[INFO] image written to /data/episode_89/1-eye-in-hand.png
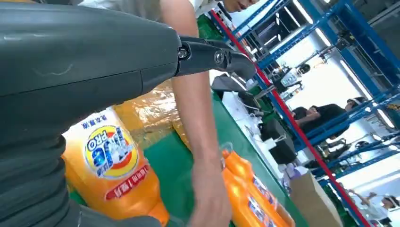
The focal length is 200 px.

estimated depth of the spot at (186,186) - 43.0 cm
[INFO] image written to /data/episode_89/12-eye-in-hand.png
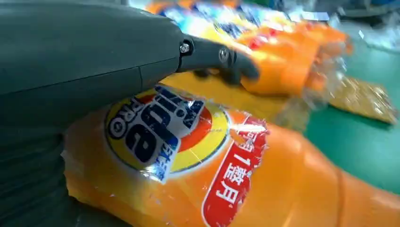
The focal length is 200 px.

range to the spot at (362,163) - 19.0 cm
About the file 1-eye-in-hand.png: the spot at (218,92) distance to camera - 98.9 cm
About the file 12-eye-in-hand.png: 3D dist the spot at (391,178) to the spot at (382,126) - 7.9 cm
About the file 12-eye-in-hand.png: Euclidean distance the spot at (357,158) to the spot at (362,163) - 0.6 cm
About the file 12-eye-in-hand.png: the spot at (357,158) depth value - 19.5 cm
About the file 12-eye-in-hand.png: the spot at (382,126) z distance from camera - 23.4 cm
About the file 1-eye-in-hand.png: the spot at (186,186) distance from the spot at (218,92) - 62.6 cm
